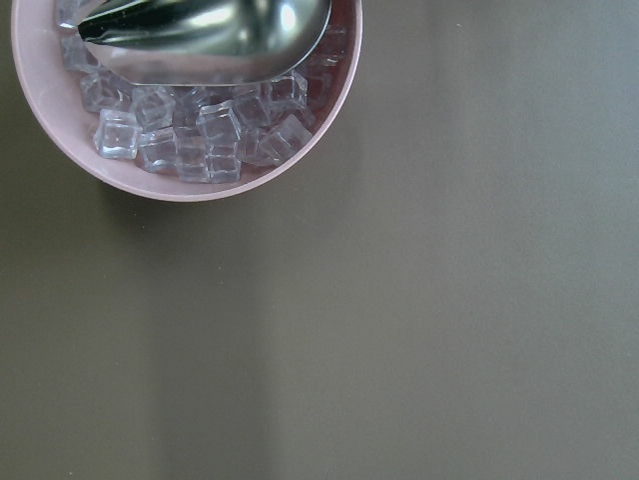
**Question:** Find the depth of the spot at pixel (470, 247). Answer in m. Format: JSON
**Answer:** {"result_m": 0.354}

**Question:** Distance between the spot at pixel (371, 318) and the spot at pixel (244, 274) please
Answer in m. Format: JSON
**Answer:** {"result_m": 0.104}

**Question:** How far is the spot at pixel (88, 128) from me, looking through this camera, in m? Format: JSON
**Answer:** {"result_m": 0.292}

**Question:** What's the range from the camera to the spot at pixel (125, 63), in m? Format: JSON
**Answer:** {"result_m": 0.277}

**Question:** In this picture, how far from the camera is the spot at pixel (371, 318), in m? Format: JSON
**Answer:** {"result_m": 0.357}

